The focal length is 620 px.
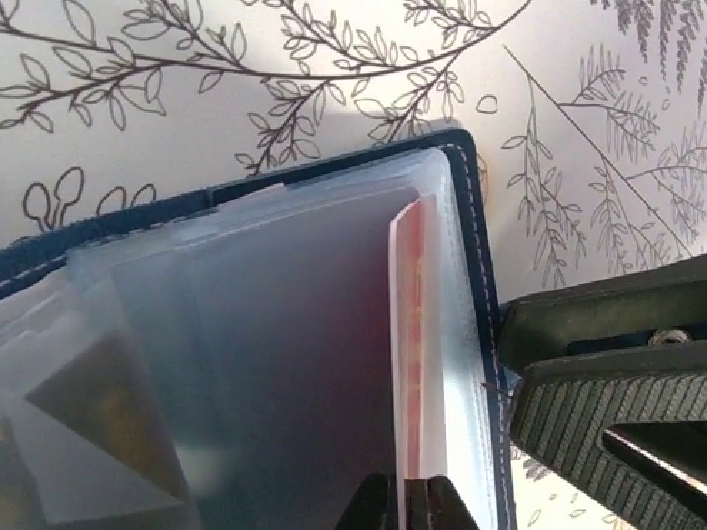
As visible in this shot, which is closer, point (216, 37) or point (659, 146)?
point (216, 37)

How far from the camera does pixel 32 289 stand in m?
0.079

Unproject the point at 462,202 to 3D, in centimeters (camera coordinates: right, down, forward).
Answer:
(2.2, -1.3, 12.6)

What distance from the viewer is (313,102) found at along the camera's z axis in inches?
3.98

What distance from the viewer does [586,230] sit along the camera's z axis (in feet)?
0.525

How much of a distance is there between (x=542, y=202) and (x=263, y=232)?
7.5 centimetres

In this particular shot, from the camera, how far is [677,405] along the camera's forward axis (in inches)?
3.71

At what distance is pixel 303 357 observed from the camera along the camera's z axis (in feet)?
0.357

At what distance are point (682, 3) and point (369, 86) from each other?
13.0 cm

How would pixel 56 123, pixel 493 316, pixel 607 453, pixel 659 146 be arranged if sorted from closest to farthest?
pixel 56 123 → pixel 607 453 → pixel 493 316 → pixel 659 146

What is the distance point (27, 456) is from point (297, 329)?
0.144ft

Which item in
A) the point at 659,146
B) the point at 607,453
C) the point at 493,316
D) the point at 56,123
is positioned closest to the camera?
the point at 56,123

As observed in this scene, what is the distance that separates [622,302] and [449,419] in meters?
0.044

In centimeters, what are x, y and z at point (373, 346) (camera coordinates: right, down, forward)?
(0.4, 1.6, 11.9)

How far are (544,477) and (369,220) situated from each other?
9.3 cm

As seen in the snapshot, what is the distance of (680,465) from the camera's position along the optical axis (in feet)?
0.442

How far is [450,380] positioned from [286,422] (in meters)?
0.039

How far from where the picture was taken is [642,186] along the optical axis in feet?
0.583

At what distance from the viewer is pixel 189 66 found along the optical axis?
8.8cm

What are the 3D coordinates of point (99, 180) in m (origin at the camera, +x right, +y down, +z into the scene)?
(-0.032, -0.011, 0.082)

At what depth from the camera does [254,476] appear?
106 mm

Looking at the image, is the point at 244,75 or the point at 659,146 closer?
the point at 244,75

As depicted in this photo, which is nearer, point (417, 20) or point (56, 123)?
point (56, 123)
